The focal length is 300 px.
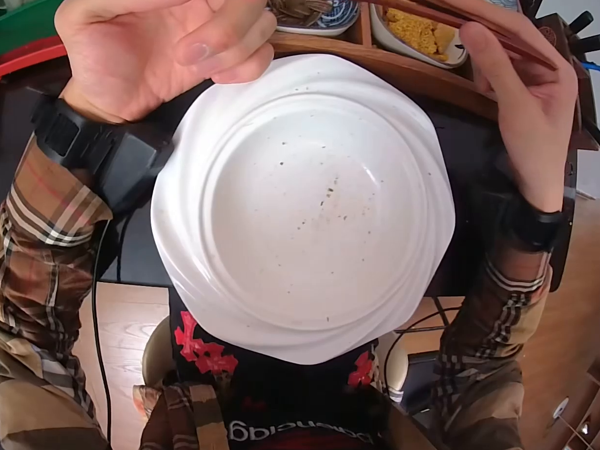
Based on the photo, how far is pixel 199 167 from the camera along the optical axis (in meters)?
0.177

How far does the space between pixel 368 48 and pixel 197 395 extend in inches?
14.29

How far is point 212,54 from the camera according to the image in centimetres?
11.6

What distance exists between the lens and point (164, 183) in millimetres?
174

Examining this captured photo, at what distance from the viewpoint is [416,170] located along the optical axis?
0.208 metres

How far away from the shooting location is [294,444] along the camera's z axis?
23.8 cm

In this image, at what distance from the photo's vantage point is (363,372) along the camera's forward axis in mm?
407

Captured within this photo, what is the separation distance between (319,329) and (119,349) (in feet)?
3.678

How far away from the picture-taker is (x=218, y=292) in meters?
0.196

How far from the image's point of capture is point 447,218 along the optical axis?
0.714 feet

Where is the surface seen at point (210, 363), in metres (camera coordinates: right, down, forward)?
(-0.114, 0.181, 0.351)

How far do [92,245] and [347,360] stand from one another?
352 millimetres

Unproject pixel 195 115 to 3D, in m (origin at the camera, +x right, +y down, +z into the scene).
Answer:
(-0.062, -0.069, 0.169)

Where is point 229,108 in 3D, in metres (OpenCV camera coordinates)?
(-0.041, -0.073, 0.173)

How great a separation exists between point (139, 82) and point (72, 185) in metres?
0.074

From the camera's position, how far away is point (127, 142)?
0.145 metres

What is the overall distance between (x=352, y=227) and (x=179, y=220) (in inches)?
5.20
